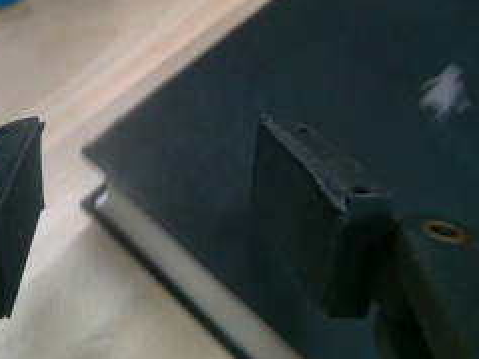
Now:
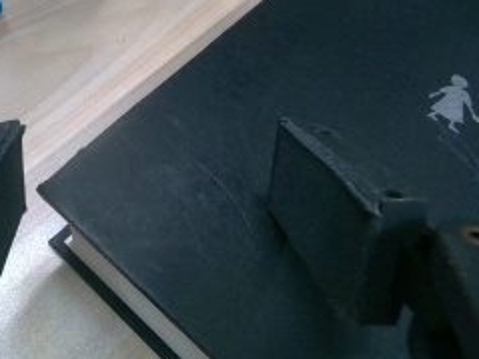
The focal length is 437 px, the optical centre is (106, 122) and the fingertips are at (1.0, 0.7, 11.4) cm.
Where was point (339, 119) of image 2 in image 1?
[343, 102]
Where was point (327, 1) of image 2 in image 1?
out of view
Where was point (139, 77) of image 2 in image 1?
[159, 58]
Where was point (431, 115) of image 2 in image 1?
[425, 102]
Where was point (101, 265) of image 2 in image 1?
[135, 217]
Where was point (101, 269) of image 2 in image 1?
[133, 222]
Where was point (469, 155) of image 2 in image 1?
[453, 141]
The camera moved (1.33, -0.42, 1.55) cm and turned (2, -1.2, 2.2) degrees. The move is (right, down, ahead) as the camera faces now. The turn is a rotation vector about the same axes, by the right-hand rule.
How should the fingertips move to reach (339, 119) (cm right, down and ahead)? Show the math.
Match in image 1: (343, 102)
Lens distortion: small
Without the rotation = (343, 102) rotated by (-2, 1.2, -2.2) degrees = (354, 108)
Shift in x = 354 - 339 = 15 px
Pixels from centre = 354 - 106 = 248 px
Depth = (focal length * move right - pixels from centre * move ahead) / shift = (437 * 1.33 - 248 * 1.55) / 15 = (581.21 - 384.4) / 15 = 196.81 / 15 = 13.1 cm
Right of the camera = (x - centre x) * depth / focal length = (339 - 106) * 13.1 / 437 = 7.0 cm
Down from the camera = (y - centre y) * depth / focal length = (119 - 122) * 13.1 / 437 = -0.1 cm
From the fingertips = (right, down, depth) - fingertips = (7.0, -0.1, 13.1) - (1.0, 0.7, 11.4) = (6.0, -0.8, 1.7) cm
Would the fingertips close on that exact spot? no
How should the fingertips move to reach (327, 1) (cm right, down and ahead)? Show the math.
Match in image 1: out of view, so can't triangulate
Depth ≈ 15.8 cm
Right of the camera = (x - centre x) * depth / focal length = (327 - 106) * 15.8 / 437 = 8.0 cm
Down from the camera = (y - centre y) * depth / focal length = (1 - 122) * 15.8 / 437 = -4.4 cm
From the fingertips = (right, down, depth) - fingertips = (8.0, -4.4, 15.8) - (1.0, 0.7, 11.4) = (7.0, -5.1, 4.4) cm
Would the fingertips close on that exact spot? no
